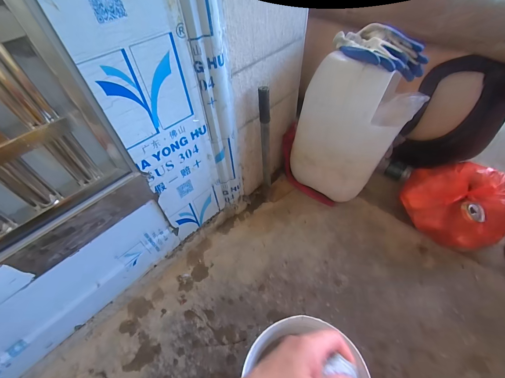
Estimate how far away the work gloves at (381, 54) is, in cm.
61.0
